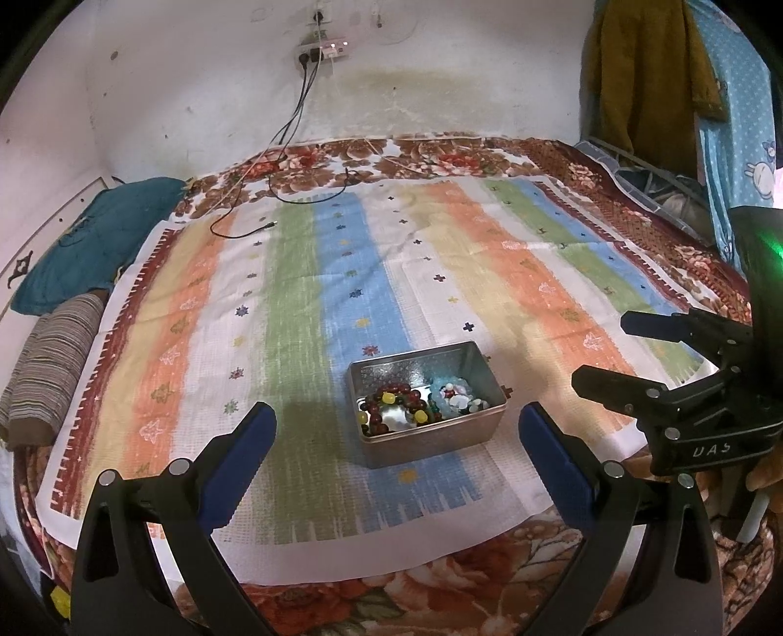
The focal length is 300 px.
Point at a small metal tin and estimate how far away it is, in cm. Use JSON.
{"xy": [409, 442], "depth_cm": 25.9}
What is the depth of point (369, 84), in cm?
81.2
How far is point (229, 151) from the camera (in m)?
0.848
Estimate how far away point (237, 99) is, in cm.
72.0
